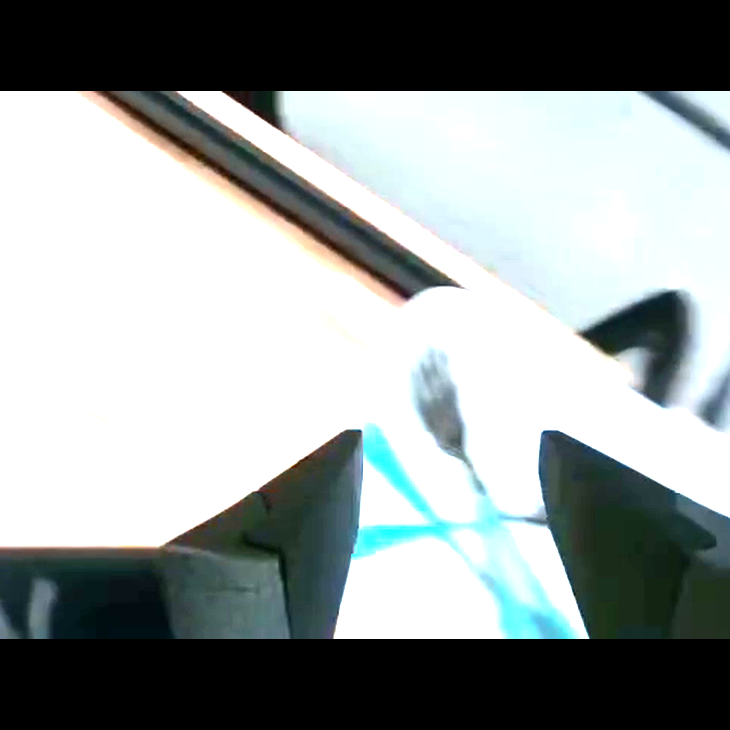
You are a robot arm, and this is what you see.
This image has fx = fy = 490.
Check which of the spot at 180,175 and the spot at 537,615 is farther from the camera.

Farther: the spot at 180,175

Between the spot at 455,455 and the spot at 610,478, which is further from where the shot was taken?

That's the spot at 455,455.

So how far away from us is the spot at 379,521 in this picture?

I'd estimate 26.3 cm.

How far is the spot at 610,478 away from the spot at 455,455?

Roughly 19.7 cm.

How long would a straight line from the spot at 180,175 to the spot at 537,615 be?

Somewhere around 31.7 cm.

